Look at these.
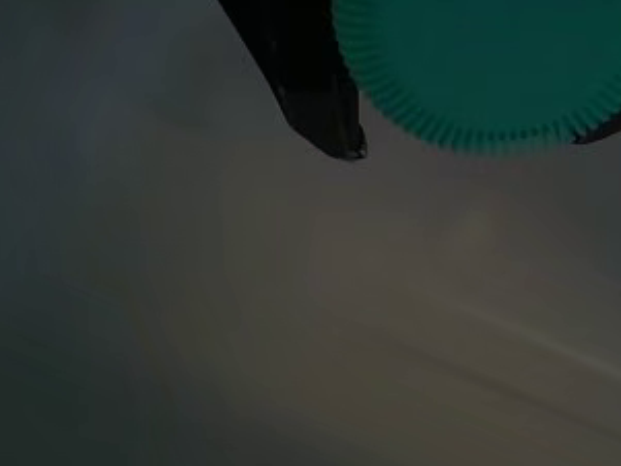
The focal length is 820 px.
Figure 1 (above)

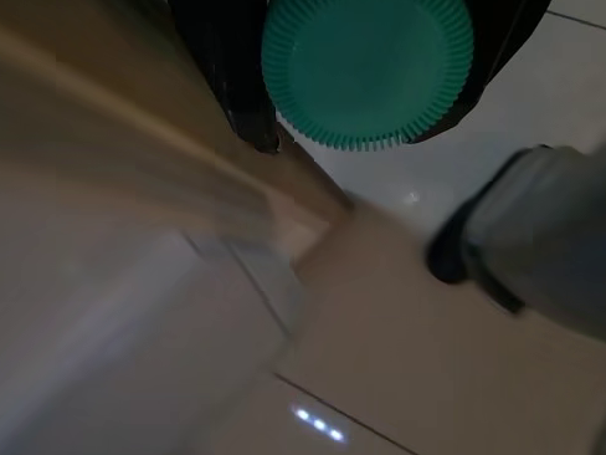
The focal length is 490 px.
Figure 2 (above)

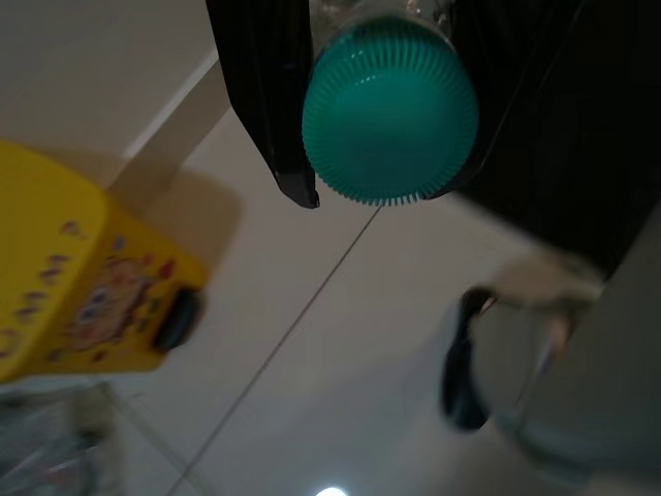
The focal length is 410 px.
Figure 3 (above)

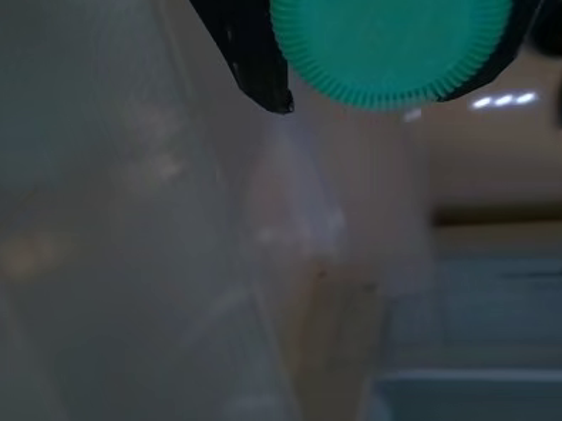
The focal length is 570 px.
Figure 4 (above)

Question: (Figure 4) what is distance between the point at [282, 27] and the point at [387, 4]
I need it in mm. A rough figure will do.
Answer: 13 mm

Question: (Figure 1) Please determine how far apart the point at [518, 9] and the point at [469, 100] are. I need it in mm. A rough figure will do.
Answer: 10 mm

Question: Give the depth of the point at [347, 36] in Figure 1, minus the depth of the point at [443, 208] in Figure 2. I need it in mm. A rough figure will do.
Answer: -583 mm

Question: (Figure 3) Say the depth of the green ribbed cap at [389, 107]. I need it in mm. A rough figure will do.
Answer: 65 mm

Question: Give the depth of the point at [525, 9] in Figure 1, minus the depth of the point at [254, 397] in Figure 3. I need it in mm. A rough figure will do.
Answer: -497 mm

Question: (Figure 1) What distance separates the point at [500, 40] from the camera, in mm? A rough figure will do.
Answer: 70 mm

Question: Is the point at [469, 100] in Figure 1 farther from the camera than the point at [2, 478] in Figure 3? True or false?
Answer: false

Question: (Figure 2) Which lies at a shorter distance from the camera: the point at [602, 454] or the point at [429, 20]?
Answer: the point at [429, 20]

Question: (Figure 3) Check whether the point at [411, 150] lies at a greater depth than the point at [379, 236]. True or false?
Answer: false

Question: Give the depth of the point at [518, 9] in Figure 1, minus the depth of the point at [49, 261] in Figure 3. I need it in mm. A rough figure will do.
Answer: -269 mm

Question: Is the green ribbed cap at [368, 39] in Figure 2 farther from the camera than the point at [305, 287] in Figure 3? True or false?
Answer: false

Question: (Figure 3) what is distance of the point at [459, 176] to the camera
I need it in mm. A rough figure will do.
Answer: 86 mm

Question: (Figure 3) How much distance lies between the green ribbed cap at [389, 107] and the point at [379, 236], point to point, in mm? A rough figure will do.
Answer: 546 mm

